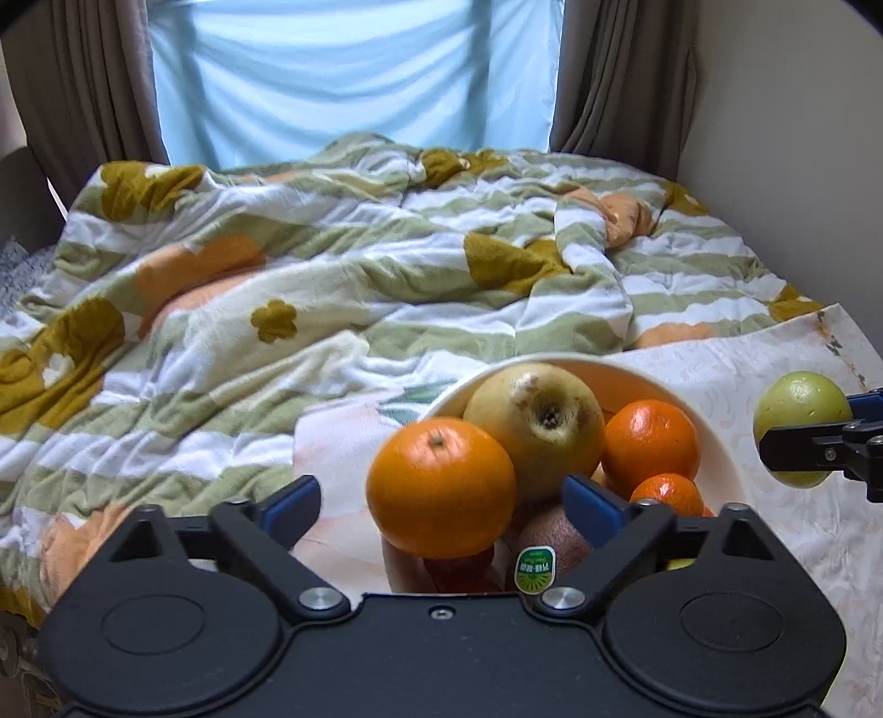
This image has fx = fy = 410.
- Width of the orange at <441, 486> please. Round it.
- 2 inches
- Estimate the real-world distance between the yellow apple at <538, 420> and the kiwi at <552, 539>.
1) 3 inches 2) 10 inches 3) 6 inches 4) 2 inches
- 4
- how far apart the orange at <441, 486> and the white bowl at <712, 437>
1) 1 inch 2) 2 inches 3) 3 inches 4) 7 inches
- 4
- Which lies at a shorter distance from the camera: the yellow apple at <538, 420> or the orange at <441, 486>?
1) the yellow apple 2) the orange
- 2
